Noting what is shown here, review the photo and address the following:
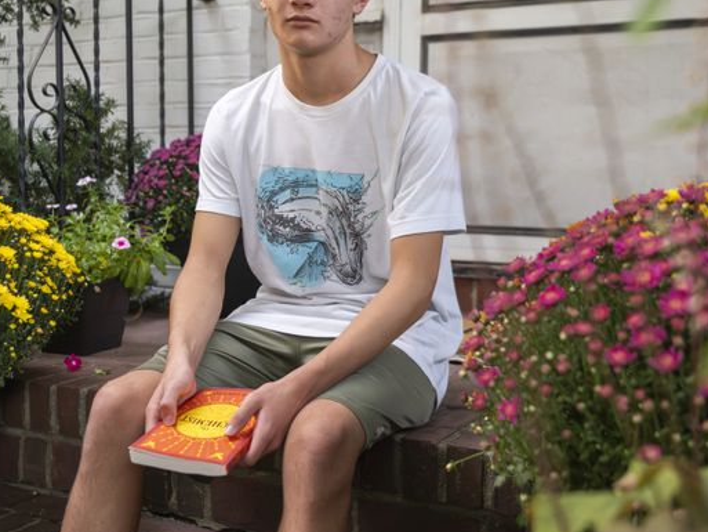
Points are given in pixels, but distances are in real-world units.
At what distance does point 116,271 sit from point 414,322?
1.17 m

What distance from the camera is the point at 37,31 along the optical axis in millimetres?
3891

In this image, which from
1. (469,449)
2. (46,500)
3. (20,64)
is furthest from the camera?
(20,64)

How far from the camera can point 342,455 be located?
1.52 meters

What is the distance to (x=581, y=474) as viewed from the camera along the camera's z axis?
1220 mm

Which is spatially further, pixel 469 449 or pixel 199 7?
pixel 199 7

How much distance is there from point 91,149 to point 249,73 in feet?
2.12

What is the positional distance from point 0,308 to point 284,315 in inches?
24.9

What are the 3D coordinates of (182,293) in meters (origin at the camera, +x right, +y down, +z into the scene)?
(-0.34, 0.06, 1.89)

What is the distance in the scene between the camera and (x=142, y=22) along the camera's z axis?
3.70 metres

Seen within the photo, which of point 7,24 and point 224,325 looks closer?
point 224,325

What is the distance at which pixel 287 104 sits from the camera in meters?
1.94

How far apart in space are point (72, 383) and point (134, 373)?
1.82 ft

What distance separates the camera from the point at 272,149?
1.95 m

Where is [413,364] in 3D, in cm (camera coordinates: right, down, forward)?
(11, 19, 183)

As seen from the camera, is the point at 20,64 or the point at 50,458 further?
the point at 20,64

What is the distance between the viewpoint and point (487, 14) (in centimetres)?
313

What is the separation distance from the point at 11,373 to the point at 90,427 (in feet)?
1.96

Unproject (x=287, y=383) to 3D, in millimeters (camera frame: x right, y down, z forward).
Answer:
(-110, 194, 1576)

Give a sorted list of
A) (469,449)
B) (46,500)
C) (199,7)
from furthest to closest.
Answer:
(199,7), (46,500), (469,449)

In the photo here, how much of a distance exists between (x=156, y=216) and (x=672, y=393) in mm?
2272

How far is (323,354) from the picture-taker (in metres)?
1.63

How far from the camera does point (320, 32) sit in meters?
1.80
